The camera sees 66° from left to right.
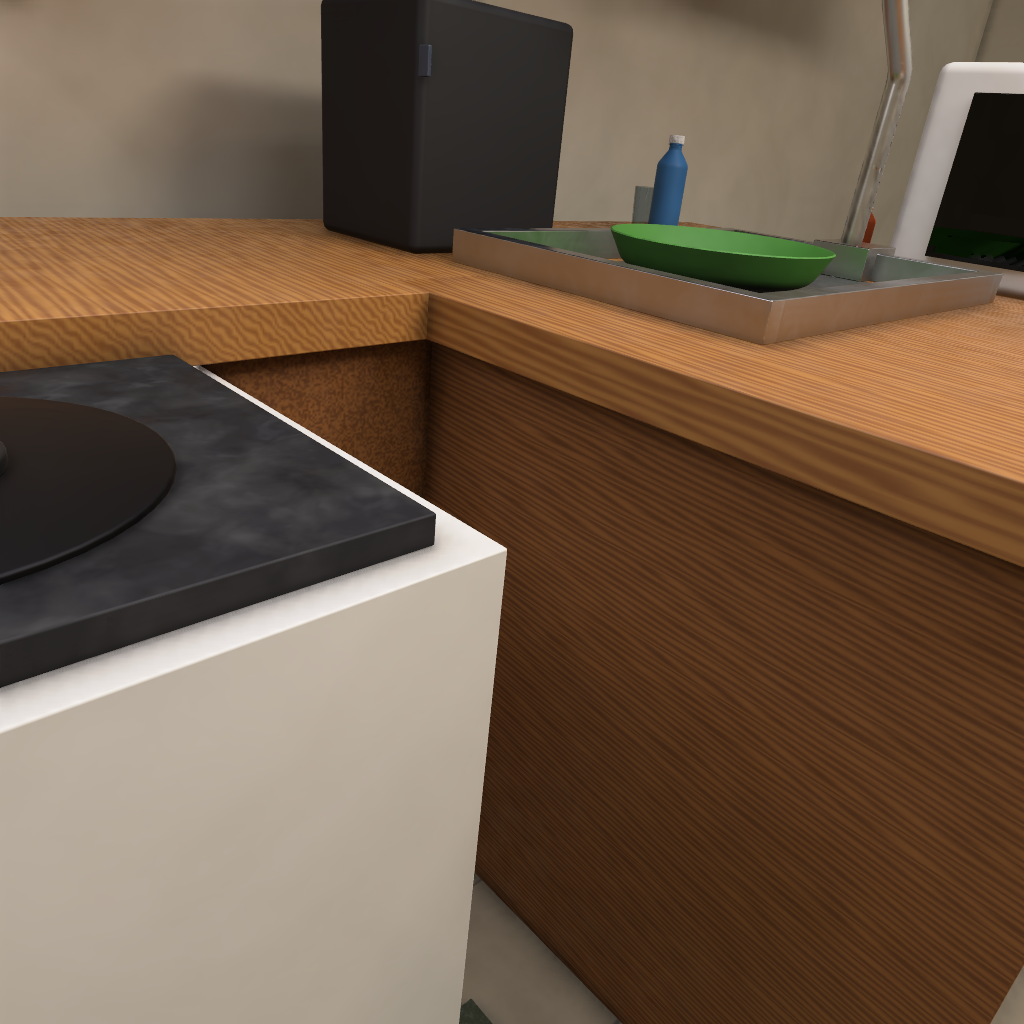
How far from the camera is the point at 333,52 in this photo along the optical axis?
1269 mm

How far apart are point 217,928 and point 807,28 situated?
3.155m

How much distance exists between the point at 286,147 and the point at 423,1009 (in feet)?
5.148

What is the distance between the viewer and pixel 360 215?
131.9cm

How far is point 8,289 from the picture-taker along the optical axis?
787mm

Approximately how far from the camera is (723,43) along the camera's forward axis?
7.970 ft

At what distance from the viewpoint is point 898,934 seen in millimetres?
753

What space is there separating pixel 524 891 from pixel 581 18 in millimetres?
2034

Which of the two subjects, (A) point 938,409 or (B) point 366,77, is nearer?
(A) point 938,409

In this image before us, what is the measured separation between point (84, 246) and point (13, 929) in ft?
3.033

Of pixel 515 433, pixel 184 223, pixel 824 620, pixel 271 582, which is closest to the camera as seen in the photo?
pixel 271 582

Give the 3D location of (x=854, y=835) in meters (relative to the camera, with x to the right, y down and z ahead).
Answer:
(0.332, 0.314, 0.763)

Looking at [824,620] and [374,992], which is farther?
[824,620]

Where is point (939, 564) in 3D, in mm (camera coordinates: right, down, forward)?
(350, 43, 644)

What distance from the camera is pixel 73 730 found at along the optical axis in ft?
1.207

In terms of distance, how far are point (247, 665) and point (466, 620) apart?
0.525ft

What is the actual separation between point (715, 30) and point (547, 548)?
2.129 metres

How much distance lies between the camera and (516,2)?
187.6 cm

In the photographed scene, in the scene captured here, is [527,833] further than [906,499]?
Yes

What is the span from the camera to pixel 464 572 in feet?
1.698

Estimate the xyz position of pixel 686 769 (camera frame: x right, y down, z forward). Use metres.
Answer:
(0.201, 0.297, 0.905)

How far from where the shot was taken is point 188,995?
48.9 cm

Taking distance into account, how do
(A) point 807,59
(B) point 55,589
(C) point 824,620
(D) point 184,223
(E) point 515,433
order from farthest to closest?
(A) point 807,59 > (D) point 184,223 > (E) point 515,433 > (C) point 824,620 > (B) point 55,589
